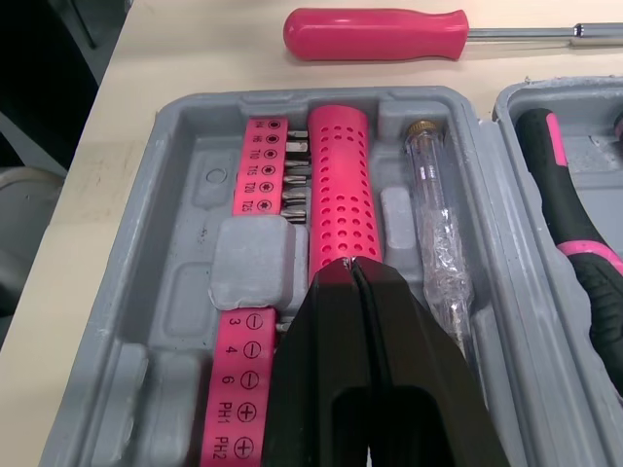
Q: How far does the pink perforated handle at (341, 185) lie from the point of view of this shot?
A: Close to 124 mm.
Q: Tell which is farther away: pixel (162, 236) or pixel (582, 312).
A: Pixel (162, 236), I'd say.
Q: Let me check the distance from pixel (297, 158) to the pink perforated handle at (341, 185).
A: 27 mm or so.
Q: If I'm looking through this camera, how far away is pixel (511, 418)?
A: The camera is 91 mm from pixel (511, 418).
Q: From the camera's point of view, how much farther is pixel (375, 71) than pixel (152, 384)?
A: The gap is 79 mm.
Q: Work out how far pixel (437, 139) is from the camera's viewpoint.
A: Maybe 141 mm.
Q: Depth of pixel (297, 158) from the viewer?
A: The depth is 143 mm.
